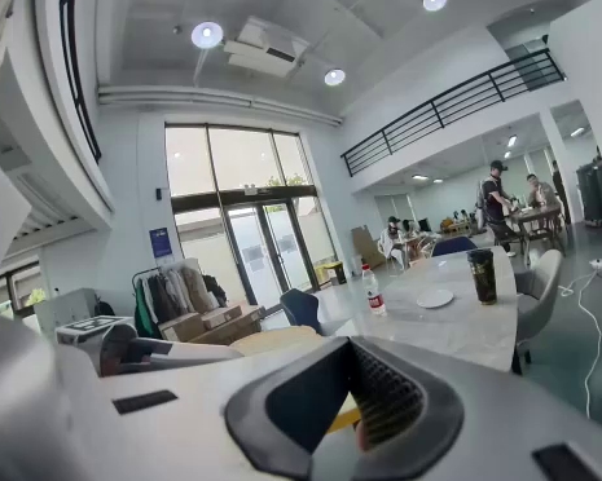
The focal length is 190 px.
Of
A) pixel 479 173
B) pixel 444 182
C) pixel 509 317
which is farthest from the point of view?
pixel 444 182

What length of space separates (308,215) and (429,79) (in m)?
4.42

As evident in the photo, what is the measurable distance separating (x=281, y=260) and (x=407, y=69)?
5531 millimetres

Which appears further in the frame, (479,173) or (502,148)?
(479,173)

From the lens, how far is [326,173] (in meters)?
5.09

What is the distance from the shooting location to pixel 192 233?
3.65 metres

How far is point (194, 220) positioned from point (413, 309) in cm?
401.7

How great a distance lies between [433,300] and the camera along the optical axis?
0.63 m

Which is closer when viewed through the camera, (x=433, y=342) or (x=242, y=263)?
(x=433, y=342)

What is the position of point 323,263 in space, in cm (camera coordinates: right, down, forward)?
(53.9, 56.8, 484.8)

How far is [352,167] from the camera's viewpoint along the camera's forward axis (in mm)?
5403

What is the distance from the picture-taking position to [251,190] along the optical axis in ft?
14.21

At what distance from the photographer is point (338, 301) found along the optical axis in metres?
3.45

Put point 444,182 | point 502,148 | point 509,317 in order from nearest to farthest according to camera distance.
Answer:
point 509,317
point 502,148
point 444,182

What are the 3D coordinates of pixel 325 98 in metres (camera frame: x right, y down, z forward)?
(0.528, -4.057, 4.887)

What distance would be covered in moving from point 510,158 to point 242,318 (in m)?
7.04

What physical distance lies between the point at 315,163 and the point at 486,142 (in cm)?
423.5

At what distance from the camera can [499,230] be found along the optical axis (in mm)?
1870

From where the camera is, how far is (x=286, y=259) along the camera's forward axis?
449.1 cm

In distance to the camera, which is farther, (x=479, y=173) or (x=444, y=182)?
(x=444, y=182)

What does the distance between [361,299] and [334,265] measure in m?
1.53

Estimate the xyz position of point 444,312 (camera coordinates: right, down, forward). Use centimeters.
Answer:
(48.1, 25.2, 52.7)

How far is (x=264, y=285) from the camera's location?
4128 mm
